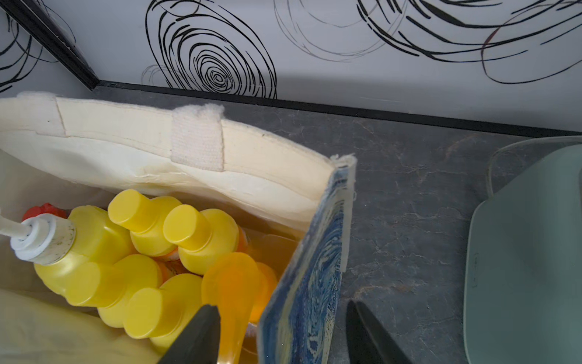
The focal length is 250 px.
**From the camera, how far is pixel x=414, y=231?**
~38.4 centimeters.

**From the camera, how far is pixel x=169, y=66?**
~59.1 centimeters.

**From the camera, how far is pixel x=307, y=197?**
~14.0 centimeters.

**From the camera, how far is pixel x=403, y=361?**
~6.8 centimeters.

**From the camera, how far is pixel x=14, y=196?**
~23.9 centimeters.

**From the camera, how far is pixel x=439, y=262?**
~36.2 centimeters.

